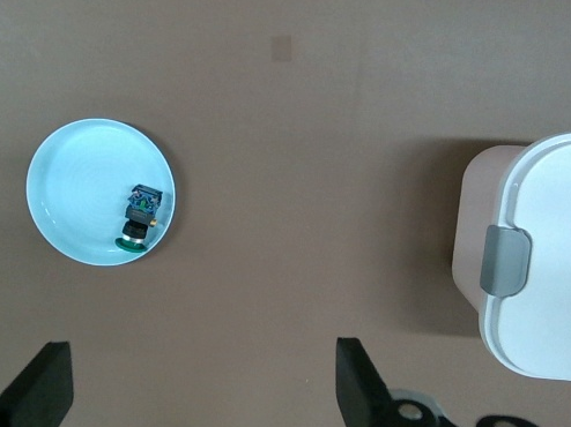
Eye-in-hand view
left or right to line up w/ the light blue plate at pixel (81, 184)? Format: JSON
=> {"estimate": "left"}
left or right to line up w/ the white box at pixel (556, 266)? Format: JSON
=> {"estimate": "right"}
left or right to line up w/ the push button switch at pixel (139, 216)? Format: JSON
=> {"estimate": "left"}
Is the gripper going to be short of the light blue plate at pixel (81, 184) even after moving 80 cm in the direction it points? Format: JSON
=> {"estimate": false}
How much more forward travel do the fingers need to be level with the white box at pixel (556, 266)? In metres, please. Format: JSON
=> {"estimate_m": 0.237}
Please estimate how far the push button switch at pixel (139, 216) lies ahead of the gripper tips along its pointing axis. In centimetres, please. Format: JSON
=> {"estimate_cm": 37.1}
